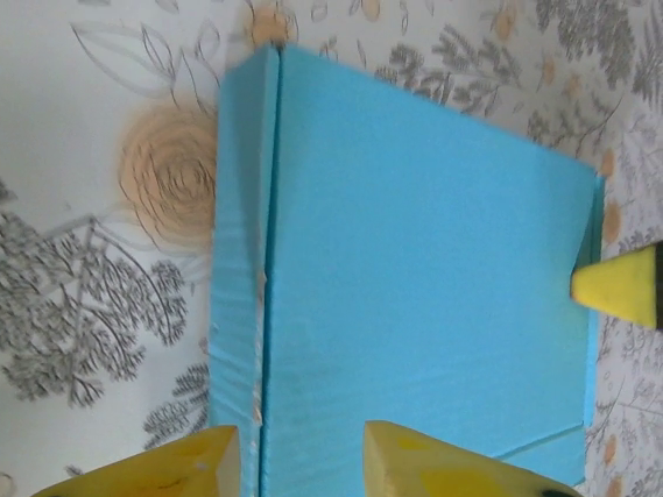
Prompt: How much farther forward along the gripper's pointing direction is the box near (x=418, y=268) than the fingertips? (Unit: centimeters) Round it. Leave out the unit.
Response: 6

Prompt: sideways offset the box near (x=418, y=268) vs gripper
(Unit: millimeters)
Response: right: 36

